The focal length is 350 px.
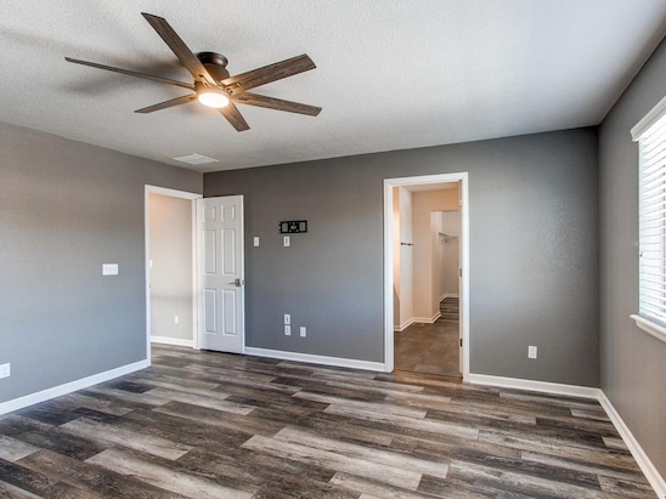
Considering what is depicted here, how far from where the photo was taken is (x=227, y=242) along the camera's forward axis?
16.2 feet

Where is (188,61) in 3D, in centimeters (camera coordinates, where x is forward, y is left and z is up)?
(177, 70, 92)

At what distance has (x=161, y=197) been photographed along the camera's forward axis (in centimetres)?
550

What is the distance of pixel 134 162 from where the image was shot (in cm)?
425

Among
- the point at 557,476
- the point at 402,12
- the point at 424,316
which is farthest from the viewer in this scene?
the point at 424,316

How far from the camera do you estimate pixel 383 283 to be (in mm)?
4006

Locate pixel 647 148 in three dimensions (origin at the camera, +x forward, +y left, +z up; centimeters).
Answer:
(206, -193, 62)

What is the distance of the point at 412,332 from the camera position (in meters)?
5.87

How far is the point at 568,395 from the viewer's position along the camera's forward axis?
3.14m

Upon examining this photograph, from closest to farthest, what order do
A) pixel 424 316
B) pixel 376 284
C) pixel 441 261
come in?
pixel 376 284 < pixel 424 316 < pixel 441 261

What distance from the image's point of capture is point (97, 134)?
352 cm

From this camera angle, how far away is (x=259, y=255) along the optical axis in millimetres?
4770

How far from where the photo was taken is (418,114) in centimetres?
291

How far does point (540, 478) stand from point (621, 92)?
2650mm

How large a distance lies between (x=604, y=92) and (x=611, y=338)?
188cm

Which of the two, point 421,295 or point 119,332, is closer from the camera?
point 119,332

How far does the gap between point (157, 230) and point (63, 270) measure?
1982mm

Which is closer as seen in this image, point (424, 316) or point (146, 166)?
point (146, 166)

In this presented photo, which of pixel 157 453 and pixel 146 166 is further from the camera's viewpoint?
pixel 146 166

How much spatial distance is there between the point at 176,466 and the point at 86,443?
2.75ft

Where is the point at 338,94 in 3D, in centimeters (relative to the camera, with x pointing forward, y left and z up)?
(256, -5, 113)

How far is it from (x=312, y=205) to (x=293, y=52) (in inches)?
95.6

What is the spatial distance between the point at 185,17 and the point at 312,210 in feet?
9.08
